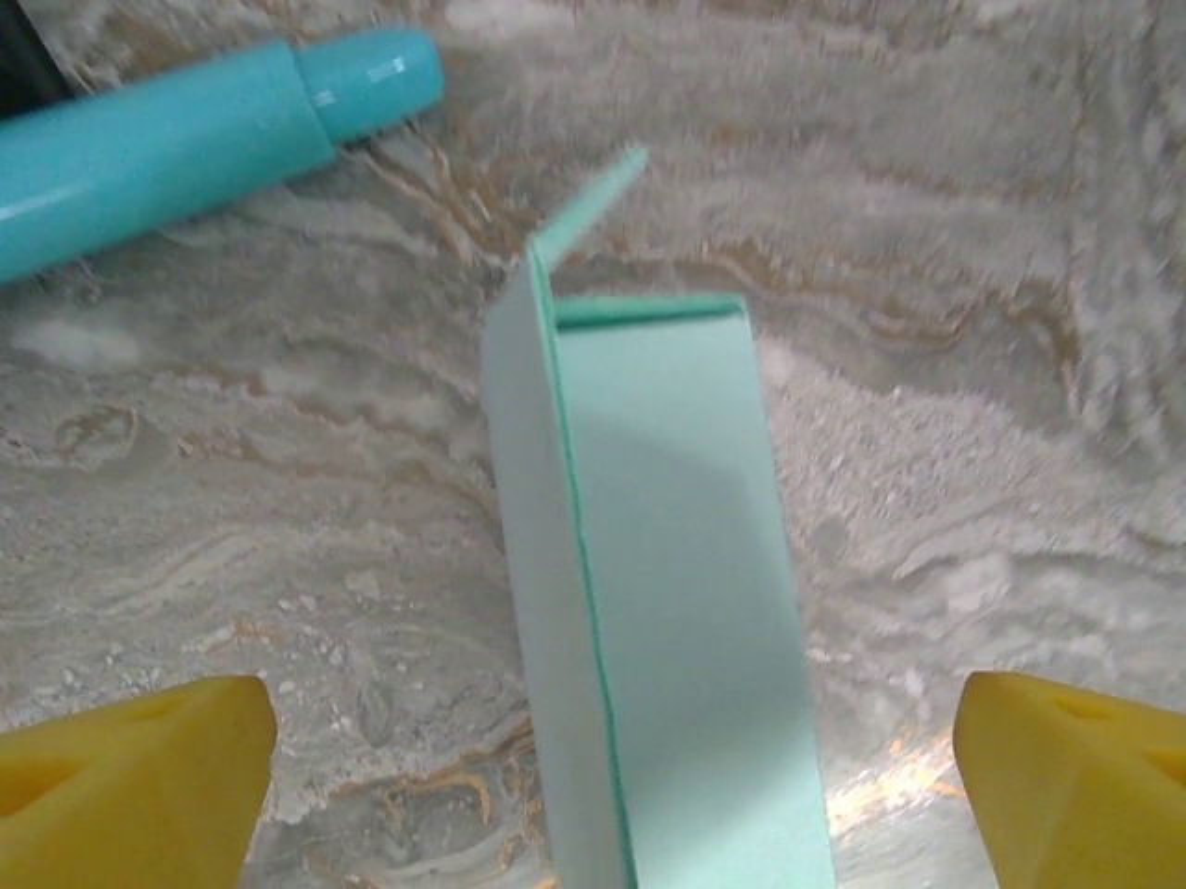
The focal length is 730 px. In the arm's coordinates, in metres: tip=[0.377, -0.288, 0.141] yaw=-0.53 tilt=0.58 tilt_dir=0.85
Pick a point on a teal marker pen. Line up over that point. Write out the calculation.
Teal marker pen: pixel (104, 167)
Spot straight below the gripper: (561, 616)
Gap right in the picture ≈ -0.115 m
Gap up in the picture ≈ 0.113 m
Picture right, in the arm's axes = (cos(yaw), sin(yaw)) = (cos(-0.53), sin(-0.53)) = (0.863, -0.506)
Picture up, in the arm's axes = (-sin(yaw), cos(yaw)) = (0.506, 0.863)
Move = gap right × picture right + gap up × picture up = -0.115 × (0.863, -0.506) + 0.113 × (0.506, 0.863) = (-0.042, 0.156) m
Target = tip + move = (0.377, -0.288) + (-0.042, 0.156) = (0.335, -0.132) m
Distance to move = √((-0.042)² + 0.156²) = 0.162 m
Lined up before moving (within 0.02 m)? 0.162 ≥ 0.02, so no
